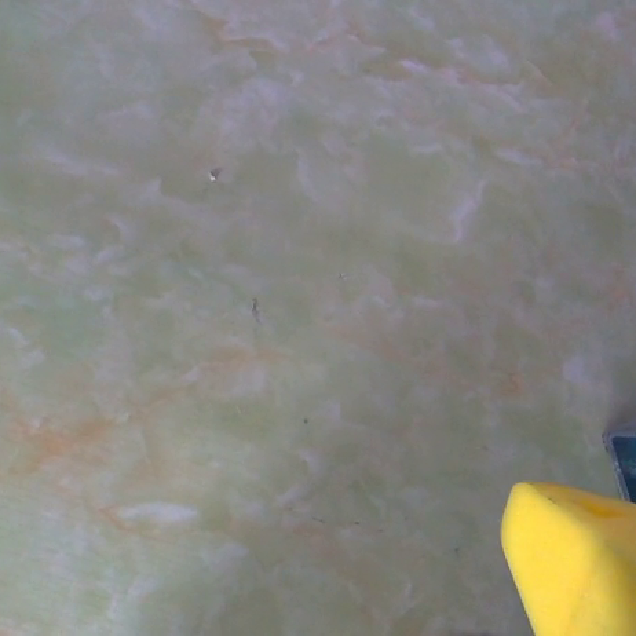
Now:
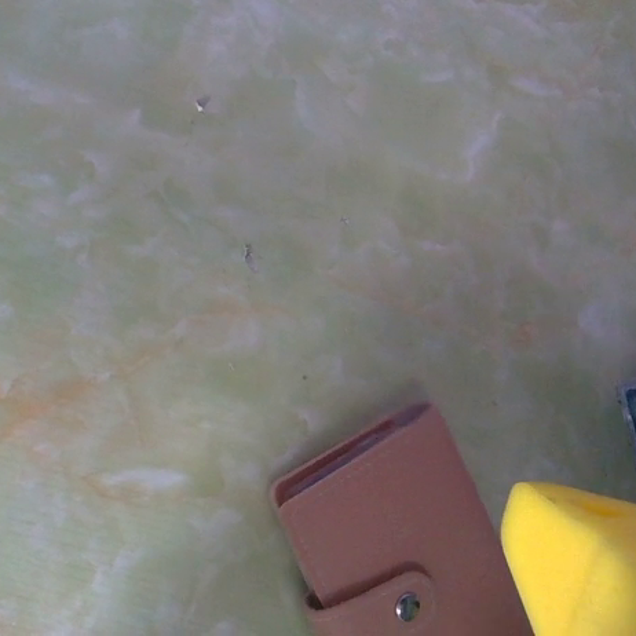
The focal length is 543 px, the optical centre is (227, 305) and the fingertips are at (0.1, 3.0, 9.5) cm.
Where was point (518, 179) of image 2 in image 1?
[503, 240]
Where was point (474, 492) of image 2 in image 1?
[469, 533]
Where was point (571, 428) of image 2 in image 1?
[561, 473]
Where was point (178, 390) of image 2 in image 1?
[190, 431]
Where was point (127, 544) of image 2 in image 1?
[140, 574]
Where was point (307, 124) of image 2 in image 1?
[309, 192]
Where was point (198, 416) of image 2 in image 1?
[208, 455]
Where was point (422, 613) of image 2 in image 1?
out of view
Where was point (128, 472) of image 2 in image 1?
[143, 506]
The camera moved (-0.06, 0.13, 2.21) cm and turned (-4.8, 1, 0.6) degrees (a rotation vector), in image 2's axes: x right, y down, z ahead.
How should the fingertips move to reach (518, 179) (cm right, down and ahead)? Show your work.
In image 1: (503, 240)
Lens distortion: small
Without the rotation = (503, 240) rotated by (4.8, -1, -0.6) degrees = (494, 191)
Parallax in x = 494 - 518 = -24 px
Pixels from centre = 494 - 227 = 267 px
Depth = (focal length × move right - pixels from centre × move ahead) / parallax = (543 × (-0.06) - 267 × 2.21) / (-24) = (-32.58 - 590.07) / (-24) = -622.65 / (-24) = 25.9 cm
Right of the camera ≈ 14.0 cm
Down from the camera ≈ -6.1 cm
From the fingertips = (right, down, depth) - fingertips = (14.0, -6.1, 25.9) - (0.1, 3.0, 9.5) = (13.9, -9.1, 16.4) cm
If I closed now, would that point be between the fingertips? no
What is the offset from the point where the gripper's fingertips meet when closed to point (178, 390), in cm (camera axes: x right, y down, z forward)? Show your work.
In image 1: (190, 431)
Lens distortion: small
Without the rotation = (190, 431) rotated by (4.8, -1, -0.6) degrees = (182, 384)
Parallax in y = 384 - 390 = -6 px, too small to triangulate
Depth by eye ≈ 19.5 cm
Right of the camera = (x - centre x) × depth / focal length = (178 - 227) × 19.5 / 543 = -1.8 cm
Down from the camera = (y - centre y) × depth / focal length = (390 - 305) × 19.5 / 543 = 3.1 cm
From the fingertips = (right, down, depth) - fingertips = (-1.8, 3.1, 19.5) - (0.1, 3.0, 9.5) = (-1.9, 0.1, 10.0) cm
If I closed now, would that point be between the fingertips? no
